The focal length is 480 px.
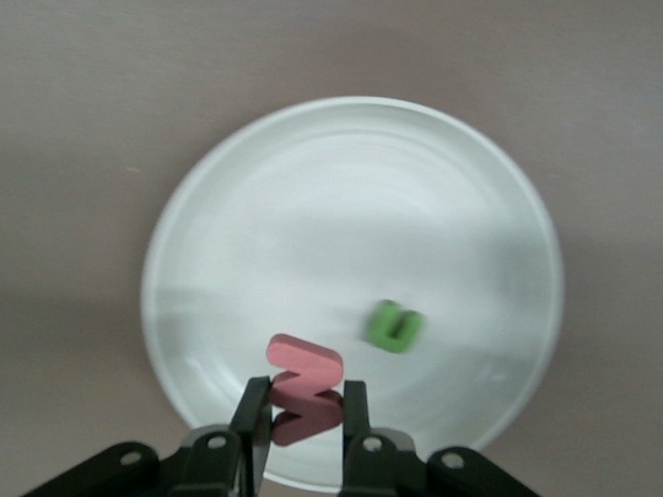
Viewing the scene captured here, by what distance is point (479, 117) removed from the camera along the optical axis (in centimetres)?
23.6

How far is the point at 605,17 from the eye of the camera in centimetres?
22.9

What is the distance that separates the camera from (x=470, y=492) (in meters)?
0.099

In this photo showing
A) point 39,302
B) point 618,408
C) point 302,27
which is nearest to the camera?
point 302,27

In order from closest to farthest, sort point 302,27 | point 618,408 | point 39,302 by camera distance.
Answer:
point 302,27
point 39,302
point 618,408

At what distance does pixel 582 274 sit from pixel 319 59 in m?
0.180

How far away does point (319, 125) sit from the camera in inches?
8.53

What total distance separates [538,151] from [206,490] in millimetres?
219

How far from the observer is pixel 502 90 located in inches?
9.20

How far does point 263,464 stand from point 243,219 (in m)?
0.117

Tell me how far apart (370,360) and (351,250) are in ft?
0.199

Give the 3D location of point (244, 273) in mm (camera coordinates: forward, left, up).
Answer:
(237, 43, -12)

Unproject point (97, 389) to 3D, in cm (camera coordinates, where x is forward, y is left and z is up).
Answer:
(25.5, 12.4, -7.5)

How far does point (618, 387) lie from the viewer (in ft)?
0.896

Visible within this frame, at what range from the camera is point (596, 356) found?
0.268m

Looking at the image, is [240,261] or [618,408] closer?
[240,261]

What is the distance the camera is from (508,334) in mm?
247

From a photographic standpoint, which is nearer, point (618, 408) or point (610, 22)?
point (610, 22)

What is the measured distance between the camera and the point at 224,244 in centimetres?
23.0

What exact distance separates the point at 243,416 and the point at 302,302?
0.111m

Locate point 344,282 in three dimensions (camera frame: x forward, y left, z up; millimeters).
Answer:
(244, -7, -17)

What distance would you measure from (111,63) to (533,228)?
216 millimetres
